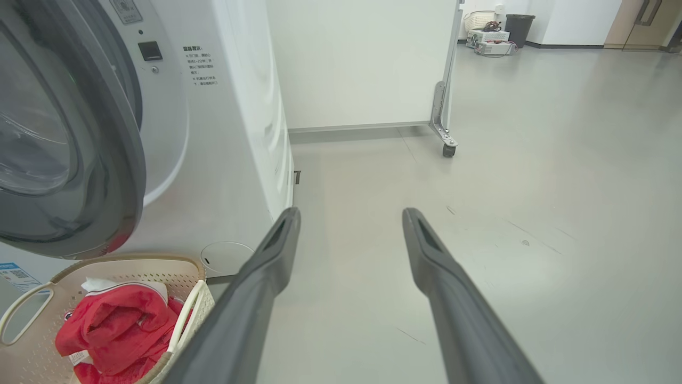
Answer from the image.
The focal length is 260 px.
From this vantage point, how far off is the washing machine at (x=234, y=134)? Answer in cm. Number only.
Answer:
37.3
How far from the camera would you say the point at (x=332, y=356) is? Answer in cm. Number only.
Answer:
47.1
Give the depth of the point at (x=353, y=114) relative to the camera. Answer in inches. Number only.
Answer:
39.4
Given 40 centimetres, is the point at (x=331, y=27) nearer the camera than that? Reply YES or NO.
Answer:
NO
